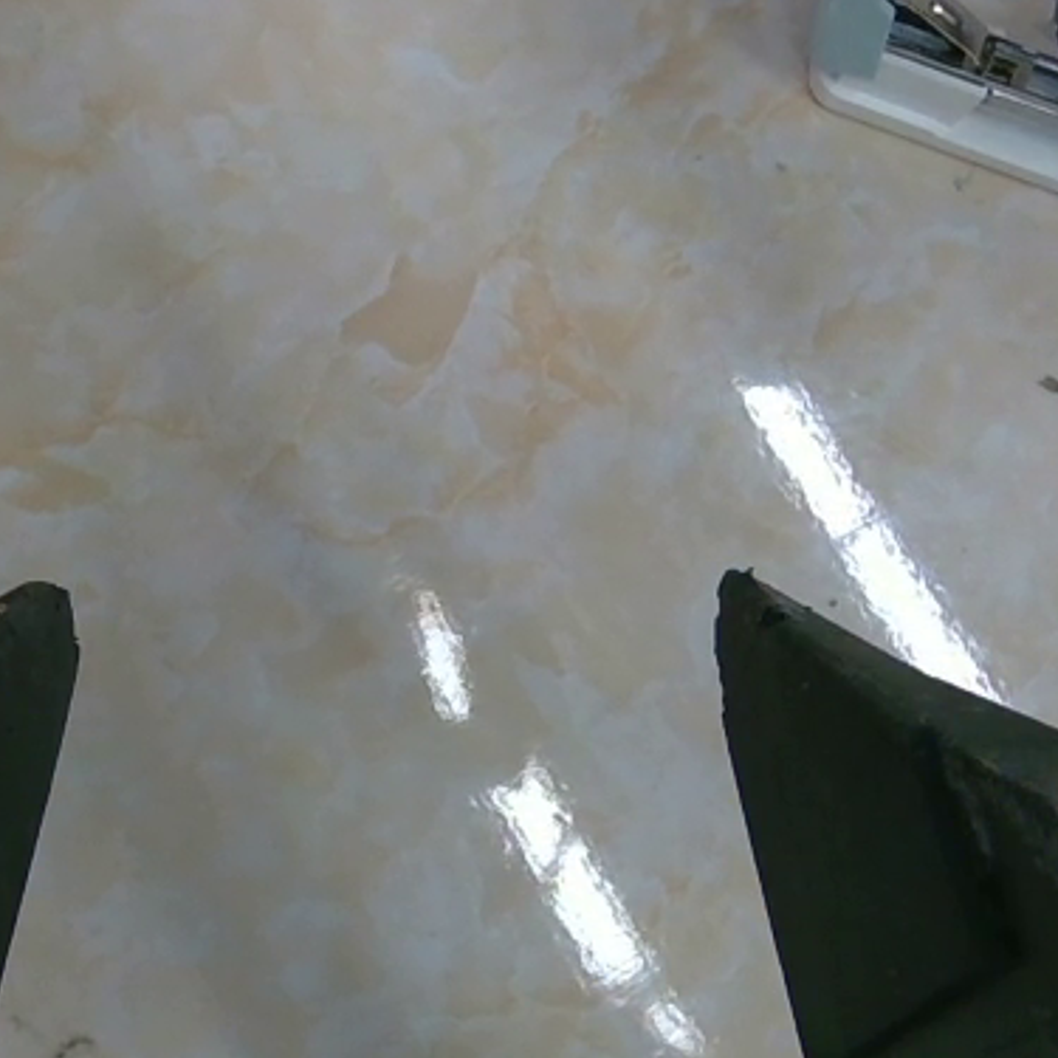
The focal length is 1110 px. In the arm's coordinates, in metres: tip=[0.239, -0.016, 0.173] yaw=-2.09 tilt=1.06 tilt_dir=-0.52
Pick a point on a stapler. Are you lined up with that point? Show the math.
Stapler: at (988, 86)
Where the gripper would land if lowered straight down: (401, 645)
Error right in the image ≈ 0.164 m
Error up in the image ≈ 0.152 m
Image right, in the arm's axes = (cos(yaw), sin(yaw)) = (cos(-2.09), sin(-2.09)) = (-0.496, -0.868)
Image up, in the arm's axes = (-sin(yaw), cos(yaw)) = (0.868, -0.496)
Move = error right · image right + error up · image up = 0.164 · (-0.496, -0.868) + 0.152 · (0.868, -0.496) = (0.051, -0.218) m
New position = tip + move = (0.239, -0.016) + (0.051, -0.218) = (0.290, -0.234) m
Length of the move = √(0.051² + (-0.218)²) = 0.224 m
Lined up (within 0.02 m)? 0.224 ≥ 0.02, so no
